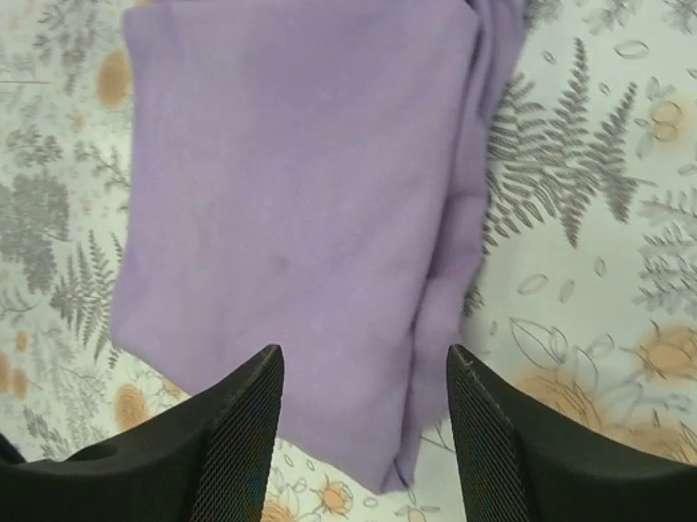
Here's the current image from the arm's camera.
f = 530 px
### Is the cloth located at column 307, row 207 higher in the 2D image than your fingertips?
Yes.

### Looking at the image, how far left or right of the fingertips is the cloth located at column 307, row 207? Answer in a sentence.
Lining my fingers up with the cloth takes a sideways move of 2.6cm left.

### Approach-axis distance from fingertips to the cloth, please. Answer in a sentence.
The approach depth from the fingertips to the cloth is about 9.5cm.

